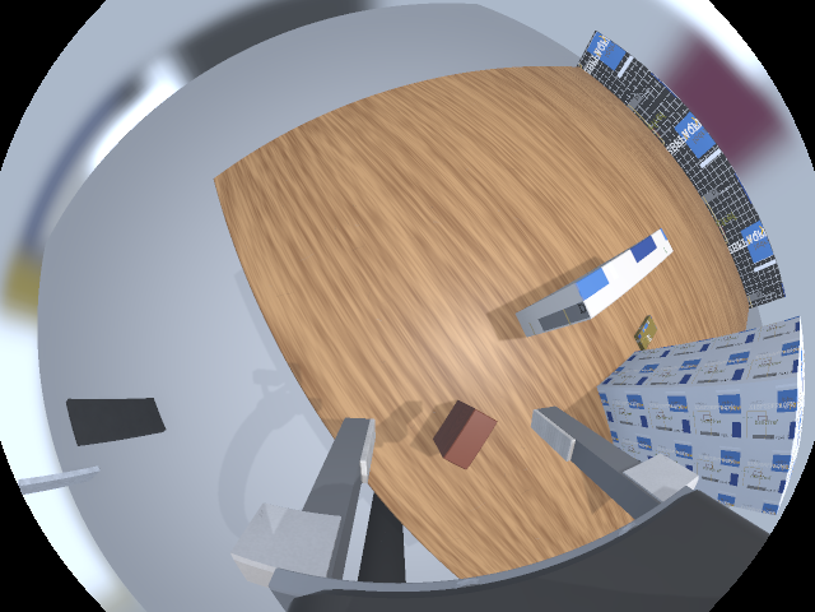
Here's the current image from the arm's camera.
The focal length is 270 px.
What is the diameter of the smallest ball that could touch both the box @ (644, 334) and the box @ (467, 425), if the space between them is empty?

approximately 262 mm

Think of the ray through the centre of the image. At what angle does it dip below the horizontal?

approximately 77°

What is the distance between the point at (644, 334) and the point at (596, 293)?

approximately 228 mm

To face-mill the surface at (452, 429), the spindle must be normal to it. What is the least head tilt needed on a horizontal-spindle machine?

approximately 0°

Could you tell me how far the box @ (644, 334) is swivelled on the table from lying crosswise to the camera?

approximately 36°

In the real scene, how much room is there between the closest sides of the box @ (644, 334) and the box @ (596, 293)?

approximately 82 mm

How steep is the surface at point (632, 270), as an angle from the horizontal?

approximately 0°

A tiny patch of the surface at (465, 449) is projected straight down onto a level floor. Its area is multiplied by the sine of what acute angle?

approximately 90°

